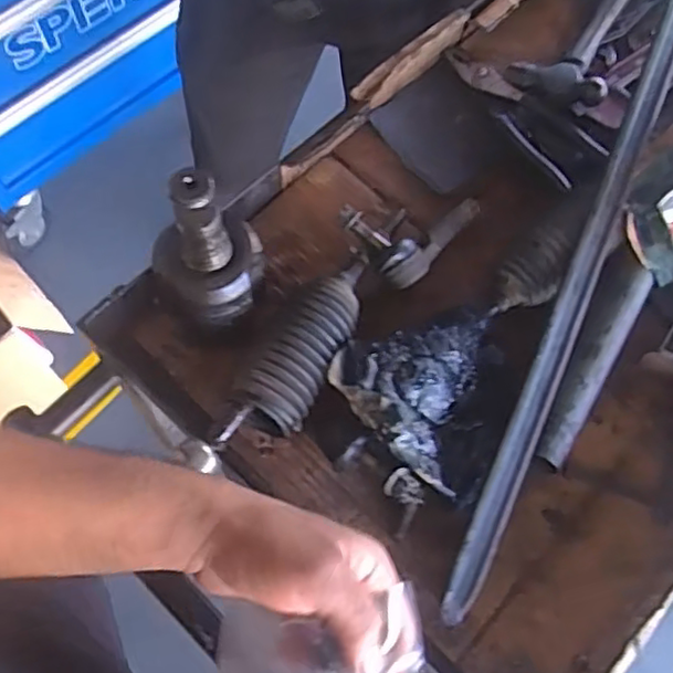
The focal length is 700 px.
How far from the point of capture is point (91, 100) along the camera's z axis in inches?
54.20

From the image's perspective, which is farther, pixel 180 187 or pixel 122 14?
pixel 122 14

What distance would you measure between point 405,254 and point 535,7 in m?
0.374

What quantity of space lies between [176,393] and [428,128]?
360 millimetres

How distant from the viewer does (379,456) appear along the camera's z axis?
20.16 inches

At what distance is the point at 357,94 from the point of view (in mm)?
654

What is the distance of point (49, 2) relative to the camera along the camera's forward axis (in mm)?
1161

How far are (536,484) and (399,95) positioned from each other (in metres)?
0.399

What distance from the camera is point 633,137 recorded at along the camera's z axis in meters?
0.601

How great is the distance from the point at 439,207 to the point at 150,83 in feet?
3.477

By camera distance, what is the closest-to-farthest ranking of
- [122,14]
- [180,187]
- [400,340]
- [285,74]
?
[180,187] → [400,340] → [285,74] → [122,14]

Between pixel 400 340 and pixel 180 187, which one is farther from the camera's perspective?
pixel 400 340

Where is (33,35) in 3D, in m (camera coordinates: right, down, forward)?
(-0.508, -0.505, 1.176)

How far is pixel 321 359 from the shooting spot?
53.5 cm

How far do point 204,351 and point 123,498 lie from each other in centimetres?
24.8

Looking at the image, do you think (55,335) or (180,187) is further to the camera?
(55,335)

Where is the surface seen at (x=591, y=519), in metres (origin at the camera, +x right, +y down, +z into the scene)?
(0.197, 0.142, 0.540)

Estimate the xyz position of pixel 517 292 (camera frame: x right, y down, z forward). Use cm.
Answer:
(15.2, -3.7, 58.8)

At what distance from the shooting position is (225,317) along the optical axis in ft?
1.726

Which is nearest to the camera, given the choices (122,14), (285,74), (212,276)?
(212,276)

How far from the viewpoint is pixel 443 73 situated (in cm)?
70.9

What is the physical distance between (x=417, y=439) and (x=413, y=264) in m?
0.154

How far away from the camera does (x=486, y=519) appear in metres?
0.513
